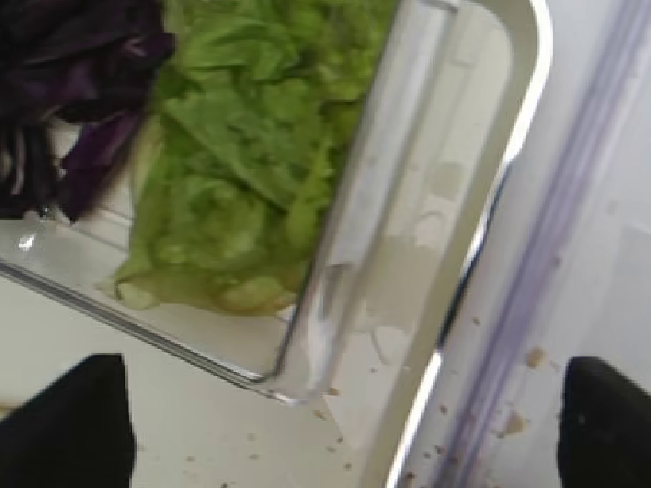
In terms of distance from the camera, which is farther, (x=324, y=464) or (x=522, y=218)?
(x=324, y=464)

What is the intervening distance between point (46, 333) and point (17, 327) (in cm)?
1.2

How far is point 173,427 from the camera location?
0.258m

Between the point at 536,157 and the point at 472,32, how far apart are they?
4.5cm

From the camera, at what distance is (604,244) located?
0.709 feet

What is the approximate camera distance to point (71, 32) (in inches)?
9.43

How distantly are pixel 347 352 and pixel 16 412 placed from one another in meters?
0.149

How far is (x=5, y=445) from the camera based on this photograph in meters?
0.090

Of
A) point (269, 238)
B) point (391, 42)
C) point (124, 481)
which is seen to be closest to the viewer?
point (124, 481)

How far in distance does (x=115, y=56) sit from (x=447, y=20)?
120 mm

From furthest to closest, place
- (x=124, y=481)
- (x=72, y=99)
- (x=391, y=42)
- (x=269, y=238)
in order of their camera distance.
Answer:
(x=72, y=99) > (x=269, y=238) > (x=391, y=42) > (x=124, y=481)

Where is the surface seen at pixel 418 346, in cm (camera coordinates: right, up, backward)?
(3.1, -3.4, -23.1)

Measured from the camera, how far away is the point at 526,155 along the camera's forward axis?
0.721ft

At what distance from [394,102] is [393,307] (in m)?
0.079

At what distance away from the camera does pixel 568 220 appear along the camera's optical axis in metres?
0.218

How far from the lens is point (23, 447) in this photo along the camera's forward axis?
0.292 feet

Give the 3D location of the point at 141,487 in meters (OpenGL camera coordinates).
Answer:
(-0.067, -0.089, -0.264)

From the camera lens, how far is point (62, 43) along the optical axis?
0.239m

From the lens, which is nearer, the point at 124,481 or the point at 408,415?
the point at 124,481

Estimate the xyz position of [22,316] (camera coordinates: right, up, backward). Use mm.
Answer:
(-114, -27, -272)

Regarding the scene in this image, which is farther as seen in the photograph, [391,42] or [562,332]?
[562,332]

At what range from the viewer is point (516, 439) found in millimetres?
229

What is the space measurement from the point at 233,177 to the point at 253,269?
0.029 m
